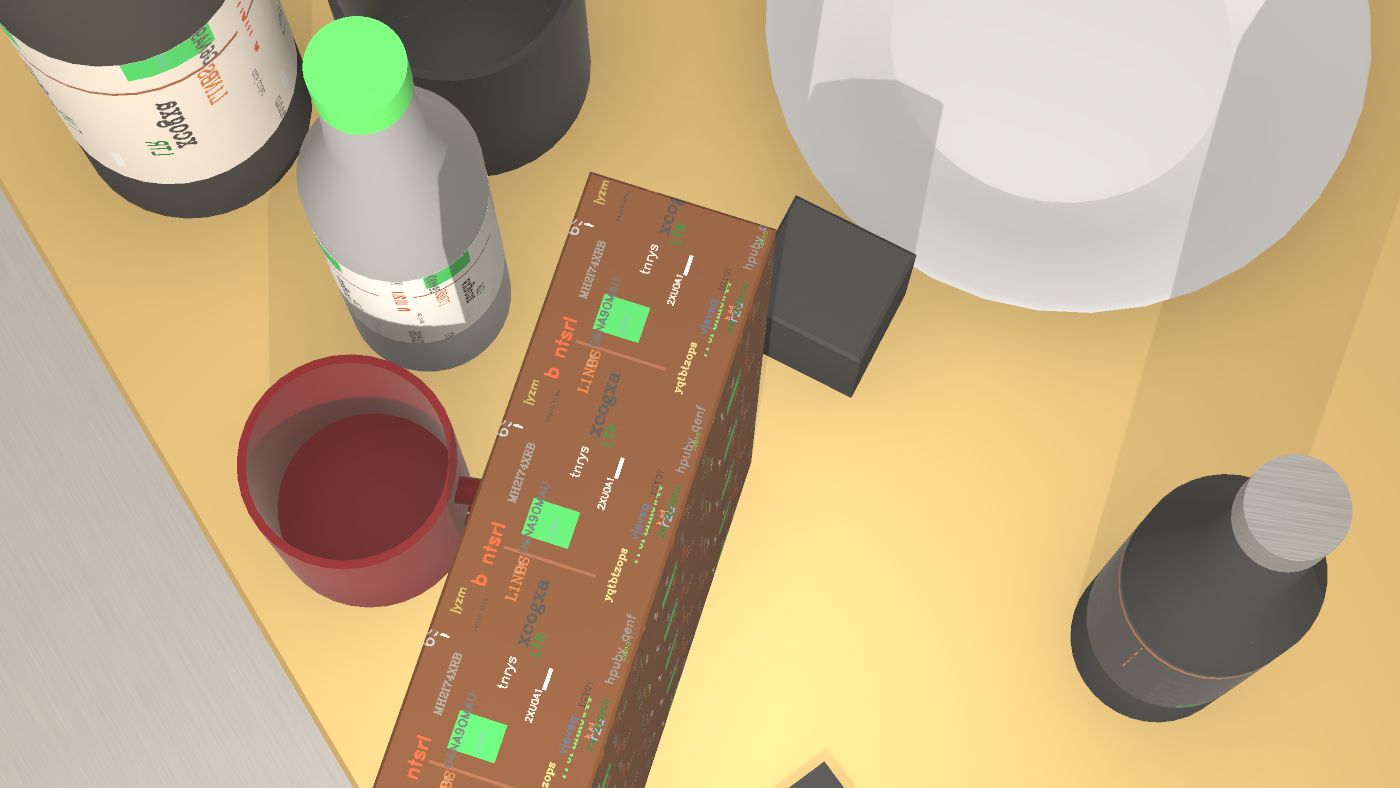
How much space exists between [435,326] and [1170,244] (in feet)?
0.89

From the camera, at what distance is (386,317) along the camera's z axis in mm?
907

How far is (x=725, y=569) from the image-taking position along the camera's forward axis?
95.7 cm

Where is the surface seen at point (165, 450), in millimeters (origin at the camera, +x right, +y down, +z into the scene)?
(-195, 21, 966)

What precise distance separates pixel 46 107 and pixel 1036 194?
37.3cm

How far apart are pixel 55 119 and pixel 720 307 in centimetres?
40.3

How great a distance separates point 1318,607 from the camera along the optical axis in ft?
2.66

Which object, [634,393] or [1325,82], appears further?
[1325,82]

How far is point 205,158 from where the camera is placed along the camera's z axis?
93.2 cm

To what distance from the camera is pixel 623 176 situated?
99.3 centimetres

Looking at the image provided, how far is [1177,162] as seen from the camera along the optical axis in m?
0.99

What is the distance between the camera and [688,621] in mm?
878

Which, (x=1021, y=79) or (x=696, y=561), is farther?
(x=1021, y=79)

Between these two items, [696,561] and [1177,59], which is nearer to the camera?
[696,561]

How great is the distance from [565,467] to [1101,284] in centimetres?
34.1

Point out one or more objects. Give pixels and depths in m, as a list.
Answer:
- block (831,295): 0.928 m

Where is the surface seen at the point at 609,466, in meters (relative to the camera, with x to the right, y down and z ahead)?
(-0.023, 0.019, 0.680)

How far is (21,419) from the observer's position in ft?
5.76
